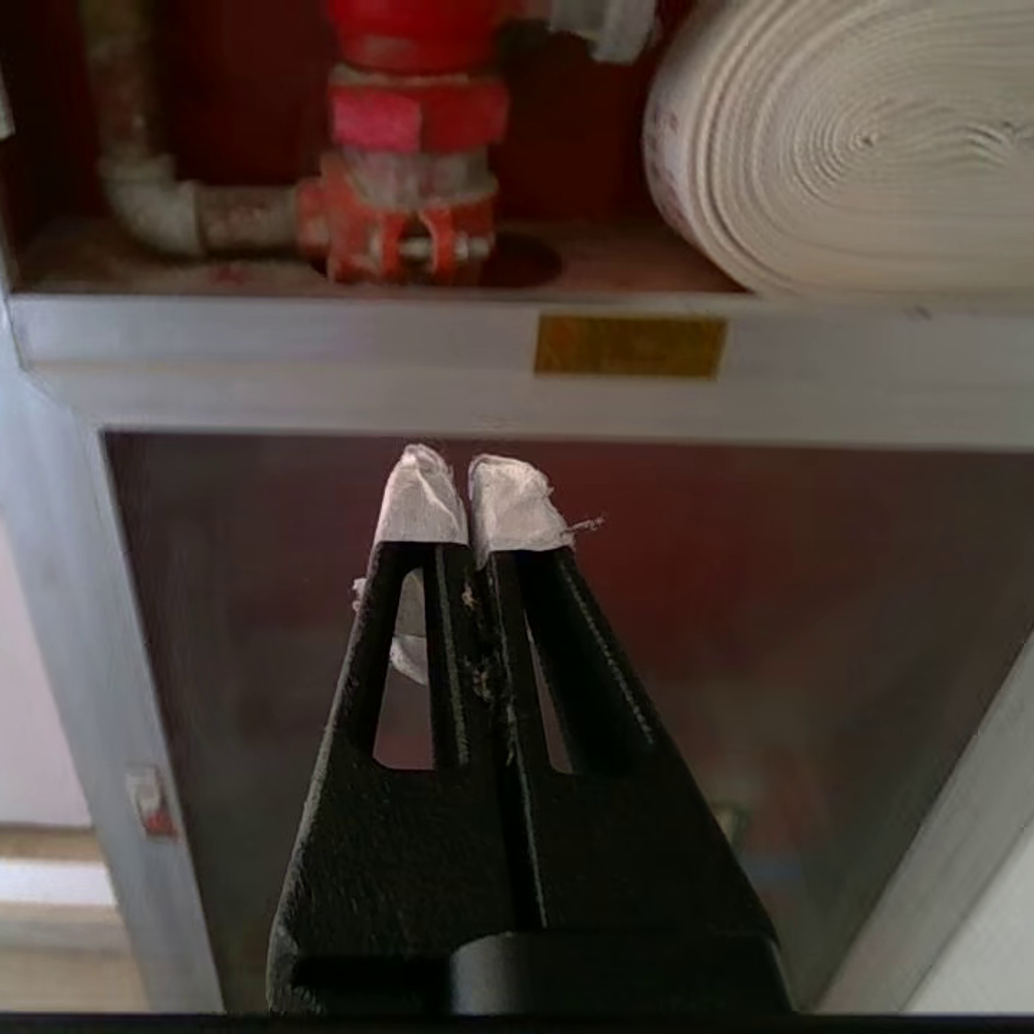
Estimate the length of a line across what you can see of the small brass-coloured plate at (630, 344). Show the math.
True size ≈ 9.6 cm
Opposite edges: (535, 344), (728, 346)
Apparent size = √((728 − 535)² + (346 − 344)²) = 193 px
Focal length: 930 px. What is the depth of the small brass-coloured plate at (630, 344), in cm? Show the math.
Depth = focal length × true size ÷ apparent size = 930 × 9.6 ÷ 193 = 46.3 cm
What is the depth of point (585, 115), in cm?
55.6
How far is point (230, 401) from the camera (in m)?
0.493
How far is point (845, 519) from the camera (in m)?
0.519
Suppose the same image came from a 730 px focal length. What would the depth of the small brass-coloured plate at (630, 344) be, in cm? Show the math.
Depth = focal length × true size ÷ apparent size = 730 × 9.6 ÷ 193 = 36.3 cm
